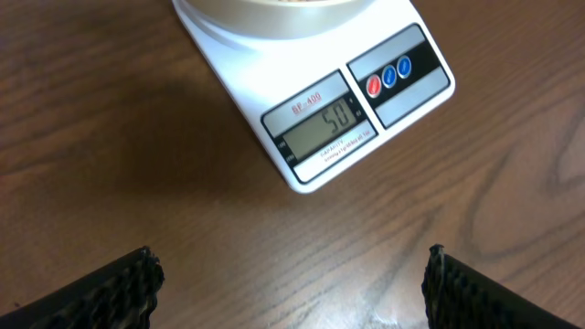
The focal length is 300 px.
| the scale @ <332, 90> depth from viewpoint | 20.7 centimetres |
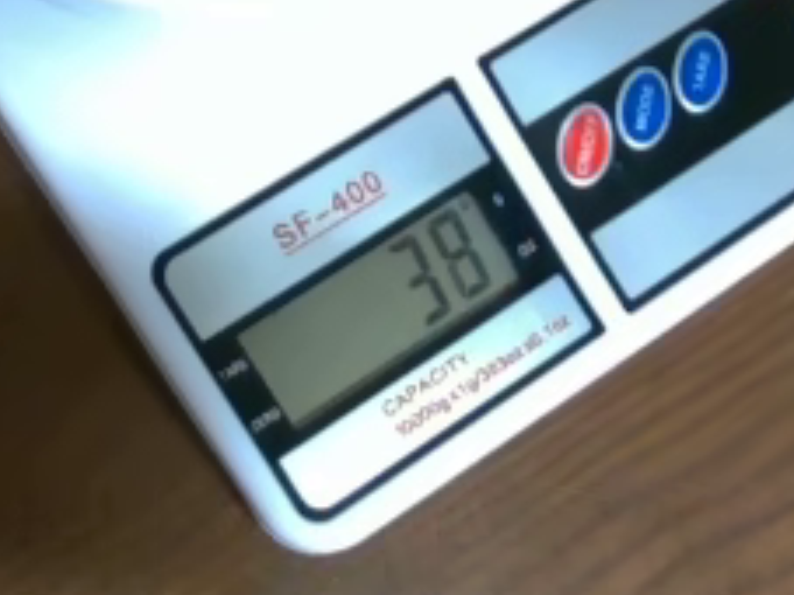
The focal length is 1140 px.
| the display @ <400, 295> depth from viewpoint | 20.6 centimetres |
